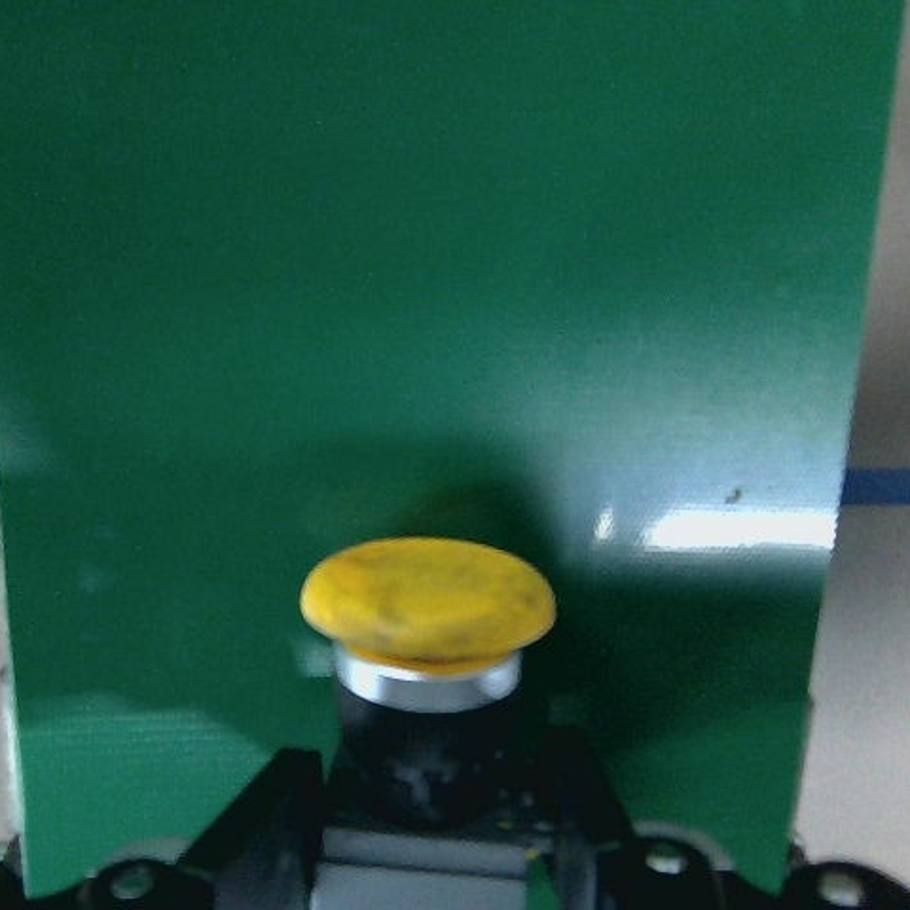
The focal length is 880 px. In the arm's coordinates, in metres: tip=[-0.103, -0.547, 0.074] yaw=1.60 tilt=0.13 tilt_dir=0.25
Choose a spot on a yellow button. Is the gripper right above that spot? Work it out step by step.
Yellow button: at (435, 605)
Where the gripper would land: (429, 773)
Gap right in the image ~ -0.001 m
Gap up in the image ~ 0.040 m
Image right, in the arm's axes = (cos(yaw), sin(yaw)) = (cos(1.60), sin(1.60)) = (-0.029, 1.000)
Image up, in the arm's axes = (-sin(yaw), cos(yaw)) = (-1.000, -0.029)
Move = gap right * image right + gap up * image up = -0.001 * (-0.029, 1.000) + 0.040 * (-1.000, -0.029) = (-0.040, -0.002) m
Goal = tip + move = (-0.103, -0.547) + (-0.040, -0.002) = (-0.143, -0.549) m
Length of the move = sqrt((-0.040)**2 + (-0.002)**2) = 0.040 m
Lined up (within 0.02 m)? 0.040 >= 0.02, so no
